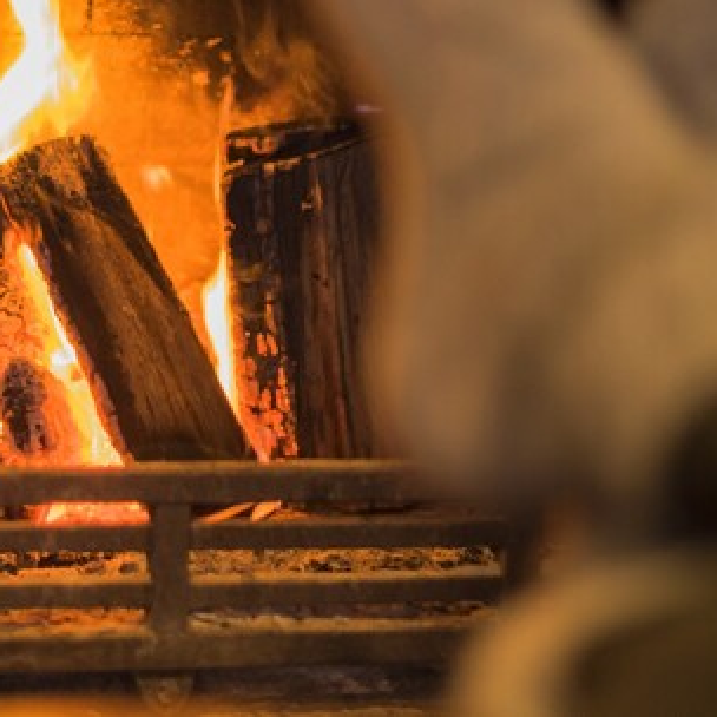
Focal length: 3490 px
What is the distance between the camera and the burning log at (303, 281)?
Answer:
89.9 inches
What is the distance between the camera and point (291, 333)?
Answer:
89.7 inches
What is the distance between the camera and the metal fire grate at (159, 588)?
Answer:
82.1 inches
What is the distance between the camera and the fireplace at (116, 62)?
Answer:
95.6 inches
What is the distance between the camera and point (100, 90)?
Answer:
95.5 inches
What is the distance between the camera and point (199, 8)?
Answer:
95.7 inches
